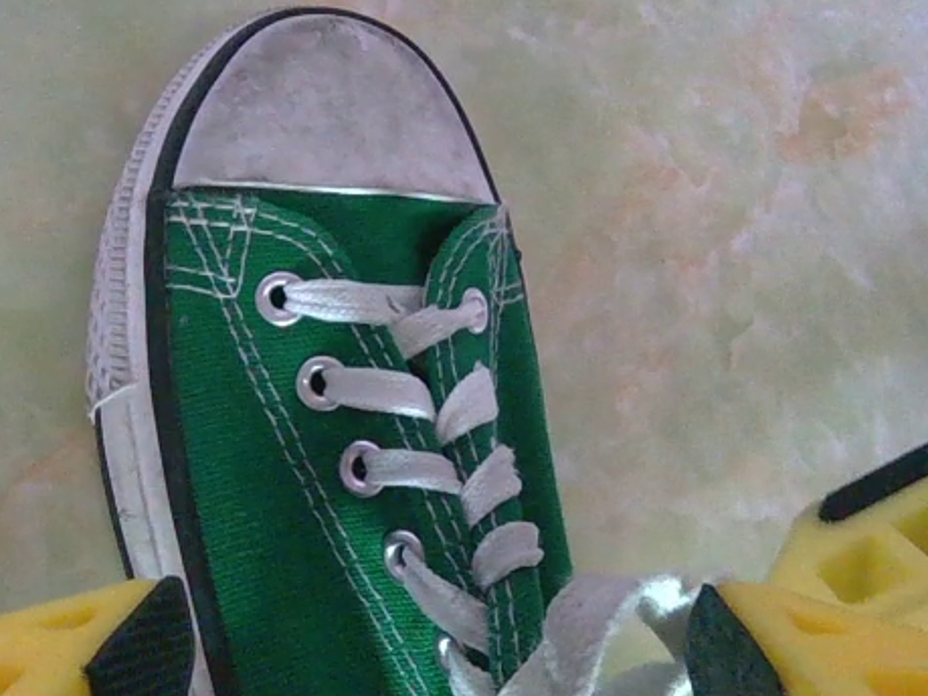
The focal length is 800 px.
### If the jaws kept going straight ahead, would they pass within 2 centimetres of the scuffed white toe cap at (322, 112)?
No

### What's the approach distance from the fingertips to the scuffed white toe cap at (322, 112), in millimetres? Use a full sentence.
The forward distance from the fingertips along the gripper's axis to the scuffed white toe cap at (322, 112) is 88 millimetres.

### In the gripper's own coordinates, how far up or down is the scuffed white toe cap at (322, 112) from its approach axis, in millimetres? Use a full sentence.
The up/down offset of the scuffed white toe cap at (322, 112) from the tool axis, in the end effector's frame, is 32 millimetres up.

